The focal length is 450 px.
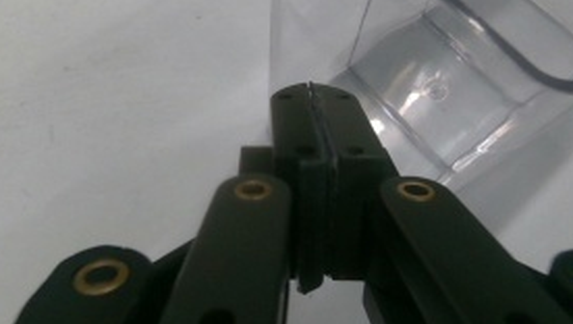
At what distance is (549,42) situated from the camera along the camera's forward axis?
0.19 metres

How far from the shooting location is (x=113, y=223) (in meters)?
0.15

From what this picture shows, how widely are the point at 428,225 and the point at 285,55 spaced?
118 millimetres

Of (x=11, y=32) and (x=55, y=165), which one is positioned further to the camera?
(x=11, y=32)

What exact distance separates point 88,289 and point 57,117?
0.12 m

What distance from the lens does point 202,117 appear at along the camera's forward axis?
163 mm

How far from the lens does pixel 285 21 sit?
7.11 inches

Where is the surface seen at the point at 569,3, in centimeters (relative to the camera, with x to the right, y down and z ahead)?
(12.3, -6.9, 19.8)

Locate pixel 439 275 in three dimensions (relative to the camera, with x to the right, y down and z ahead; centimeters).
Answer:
(2.1, 1.6, 6.2)

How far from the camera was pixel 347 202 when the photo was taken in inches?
3.52

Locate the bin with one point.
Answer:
(484, 42)

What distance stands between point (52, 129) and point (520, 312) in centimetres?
15.4

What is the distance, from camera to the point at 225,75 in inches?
6.70

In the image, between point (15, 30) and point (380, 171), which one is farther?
point (15, 30)

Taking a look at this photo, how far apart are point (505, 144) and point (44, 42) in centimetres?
17.8

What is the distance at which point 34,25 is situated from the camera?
0.17m

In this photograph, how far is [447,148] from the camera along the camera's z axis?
164 mm

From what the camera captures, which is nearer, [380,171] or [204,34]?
[380,171]
